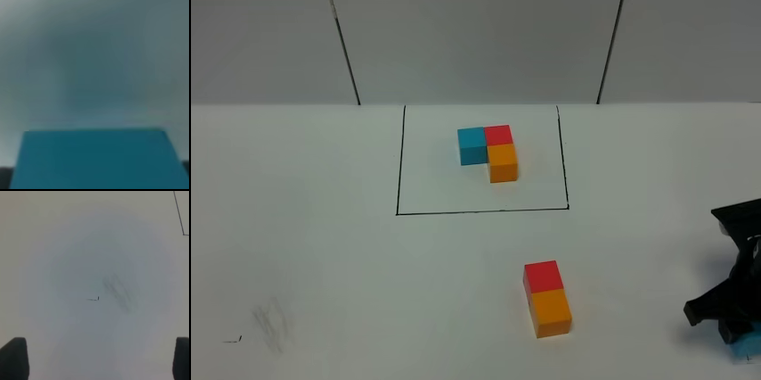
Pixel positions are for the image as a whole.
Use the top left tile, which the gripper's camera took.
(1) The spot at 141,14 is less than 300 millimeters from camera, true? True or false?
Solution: True.
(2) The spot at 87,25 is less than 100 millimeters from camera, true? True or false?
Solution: False.
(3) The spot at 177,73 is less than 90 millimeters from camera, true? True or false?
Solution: False.
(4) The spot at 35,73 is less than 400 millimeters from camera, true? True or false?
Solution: True.
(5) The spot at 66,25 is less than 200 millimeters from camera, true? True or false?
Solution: True.
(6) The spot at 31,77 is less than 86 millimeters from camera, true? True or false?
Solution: False.
